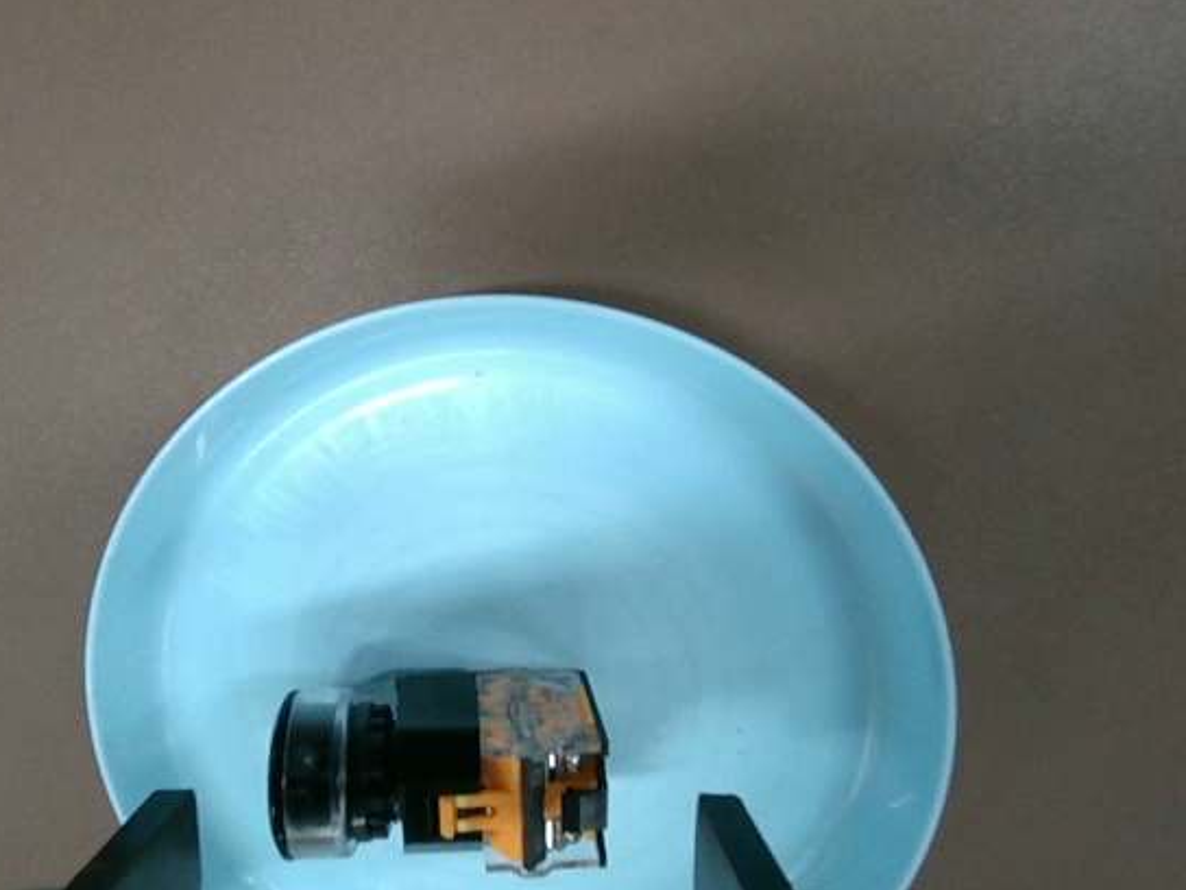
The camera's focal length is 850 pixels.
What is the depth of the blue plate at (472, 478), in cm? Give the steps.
Actual size ~ 18.0 cm
Opposite edges: (88, 665), (949, 665)
Size in the image = 949 - 88 = 861 px
Depth = focal length * actual size / size in the image = 850 * 18.0 / 861 = 17.8 cm
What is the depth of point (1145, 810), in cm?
18.9
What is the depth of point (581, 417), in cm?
16.9
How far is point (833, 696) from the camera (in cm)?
18.2
